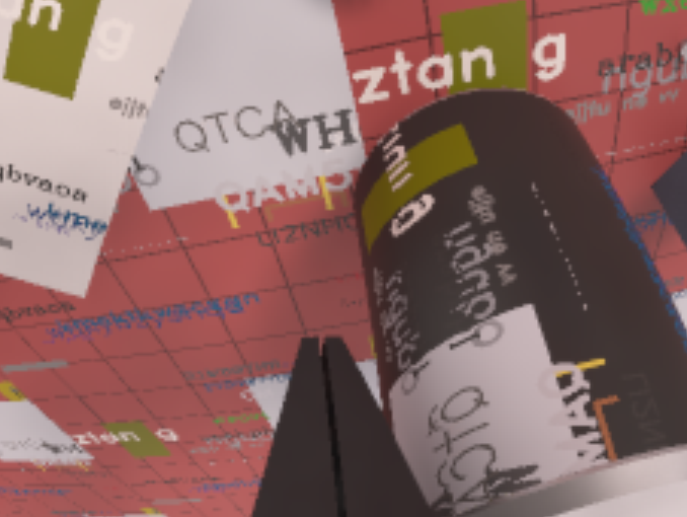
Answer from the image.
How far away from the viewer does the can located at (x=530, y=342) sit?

4.2 inches

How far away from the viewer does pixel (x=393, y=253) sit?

5.6 inches

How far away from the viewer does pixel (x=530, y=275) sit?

4.5 inches

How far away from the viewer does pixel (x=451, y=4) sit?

5.5 inches

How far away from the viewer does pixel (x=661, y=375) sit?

3.9 inches

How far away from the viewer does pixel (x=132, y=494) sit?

14.3 inches

